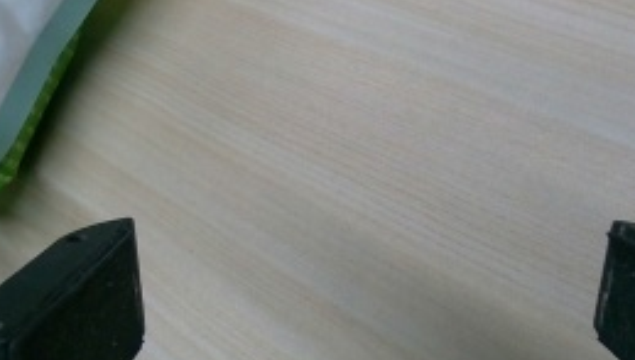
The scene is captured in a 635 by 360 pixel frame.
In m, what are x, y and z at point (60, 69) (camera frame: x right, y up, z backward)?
(-0.105, 0.045, -0.220)

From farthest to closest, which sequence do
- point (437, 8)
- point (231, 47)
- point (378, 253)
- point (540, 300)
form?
1. point (231, 47)
2. point (437, 8)
3. point (378, 253)
4. point (540, 300)

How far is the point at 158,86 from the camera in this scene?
21.8 centimetres

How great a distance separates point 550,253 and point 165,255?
0.125 metres

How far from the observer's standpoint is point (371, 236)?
163 mm

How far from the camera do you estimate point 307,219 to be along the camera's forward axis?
0.173m

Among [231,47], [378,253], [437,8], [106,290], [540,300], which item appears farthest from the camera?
[231,47]

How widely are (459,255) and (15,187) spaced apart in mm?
185

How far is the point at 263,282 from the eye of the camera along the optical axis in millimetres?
170

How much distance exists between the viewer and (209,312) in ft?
0.568

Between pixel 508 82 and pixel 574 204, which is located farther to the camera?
pixel 508 82

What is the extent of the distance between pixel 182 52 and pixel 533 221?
15.0 cm

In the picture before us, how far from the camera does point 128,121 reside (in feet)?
0.711

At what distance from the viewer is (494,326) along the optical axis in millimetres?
142

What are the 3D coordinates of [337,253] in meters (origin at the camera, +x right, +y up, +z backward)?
(0.006, -0.023, -0.165)

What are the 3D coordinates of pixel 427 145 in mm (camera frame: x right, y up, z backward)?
(35, 11, -168)

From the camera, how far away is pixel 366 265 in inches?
6.33

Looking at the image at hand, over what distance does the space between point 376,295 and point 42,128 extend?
16.6 centimetres

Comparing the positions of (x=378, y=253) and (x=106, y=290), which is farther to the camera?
(x=378, y=253)

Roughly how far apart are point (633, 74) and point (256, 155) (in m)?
0.120

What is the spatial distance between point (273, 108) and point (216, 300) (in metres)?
0.070

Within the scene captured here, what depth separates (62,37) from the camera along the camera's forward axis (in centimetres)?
21.2

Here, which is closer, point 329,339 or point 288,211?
point 329,339
